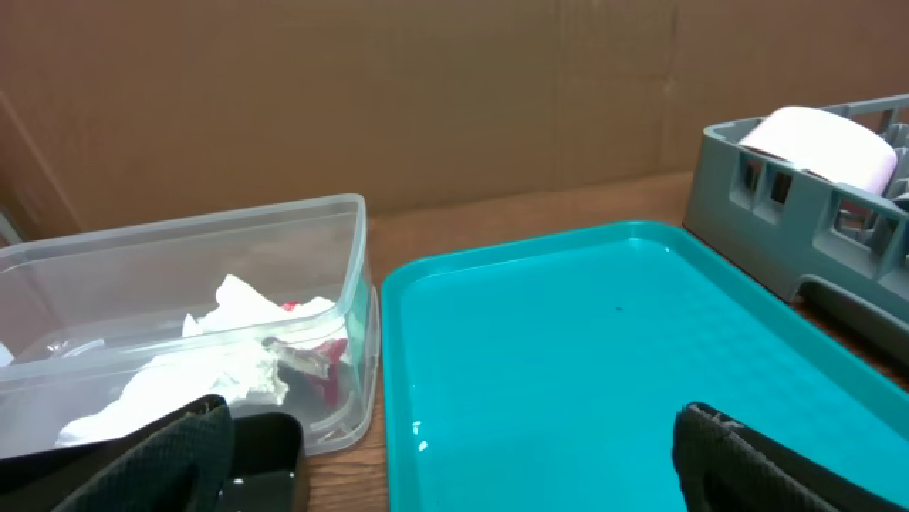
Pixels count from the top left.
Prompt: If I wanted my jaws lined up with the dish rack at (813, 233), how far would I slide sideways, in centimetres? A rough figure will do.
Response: right: 27 centimetres

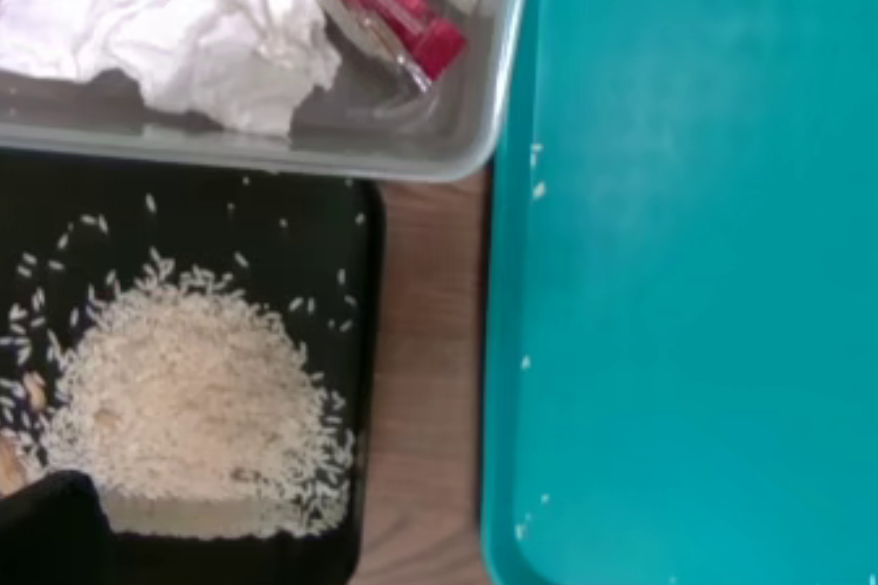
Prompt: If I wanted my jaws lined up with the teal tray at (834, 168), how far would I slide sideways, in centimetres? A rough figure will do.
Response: right: 14 centimetres

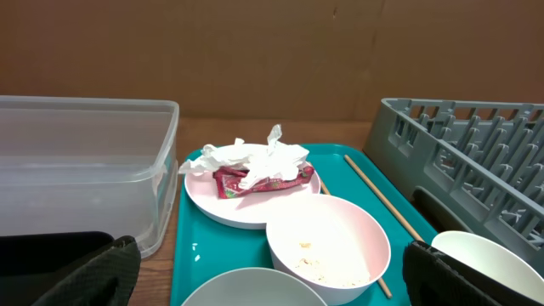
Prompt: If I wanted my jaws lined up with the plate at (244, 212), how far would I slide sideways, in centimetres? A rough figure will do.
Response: left: 4 centimetres

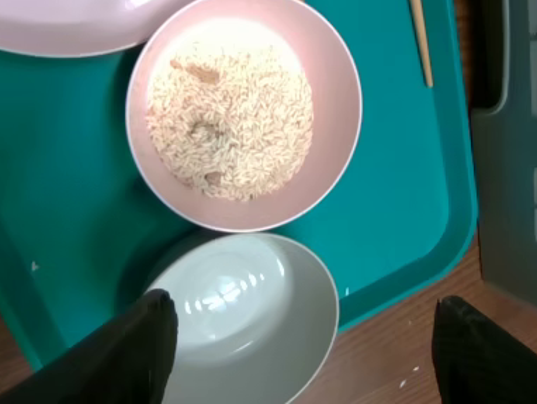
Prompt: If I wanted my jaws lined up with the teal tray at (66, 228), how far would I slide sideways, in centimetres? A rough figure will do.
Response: left: 13 centimetres

